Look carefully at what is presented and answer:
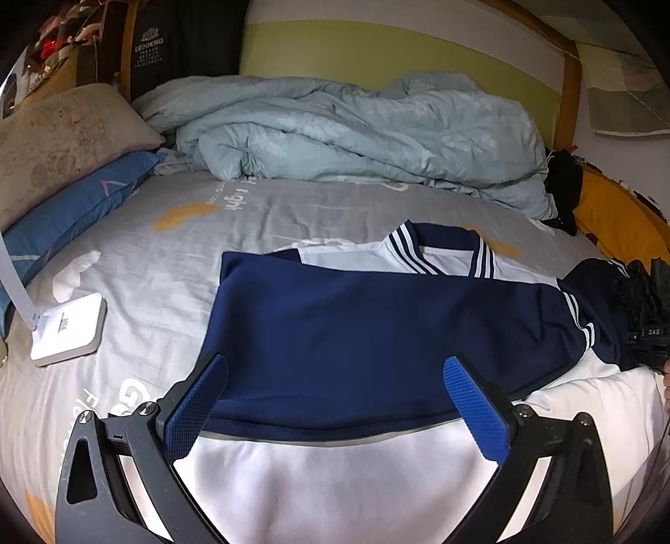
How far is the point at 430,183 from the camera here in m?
0.615

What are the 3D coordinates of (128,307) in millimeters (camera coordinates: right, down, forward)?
(-244, 34, 233)

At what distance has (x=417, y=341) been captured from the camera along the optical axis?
9.35 inches

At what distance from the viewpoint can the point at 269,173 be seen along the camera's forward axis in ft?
1.851

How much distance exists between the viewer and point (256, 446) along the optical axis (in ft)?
0.452

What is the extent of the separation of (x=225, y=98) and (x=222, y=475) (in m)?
0.775

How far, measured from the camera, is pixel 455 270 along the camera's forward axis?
344 mm

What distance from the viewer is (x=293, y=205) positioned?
1.583 feet

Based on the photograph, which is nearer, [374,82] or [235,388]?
[235,388]

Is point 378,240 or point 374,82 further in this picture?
point 374,82

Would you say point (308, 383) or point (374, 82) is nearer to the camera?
point (308, 383)

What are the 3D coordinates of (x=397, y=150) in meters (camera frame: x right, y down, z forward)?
(0.151, -0.303, 0.539)

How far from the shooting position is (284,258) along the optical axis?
0.335m

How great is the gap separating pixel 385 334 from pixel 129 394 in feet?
0.834

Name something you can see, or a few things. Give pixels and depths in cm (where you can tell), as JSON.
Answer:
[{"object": "grey printed bedsheet", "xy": [167, 250], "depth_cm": 33.0}, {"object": "white power bank", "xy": [69, 329]}, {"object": "pale-blue quilt", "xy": [356, 134], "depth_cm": 51.9}]

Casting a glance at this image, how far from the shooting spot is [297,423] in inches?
5.69

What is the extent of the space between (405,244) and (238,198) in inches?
13.45

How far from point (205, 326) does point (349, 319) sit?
147 mm
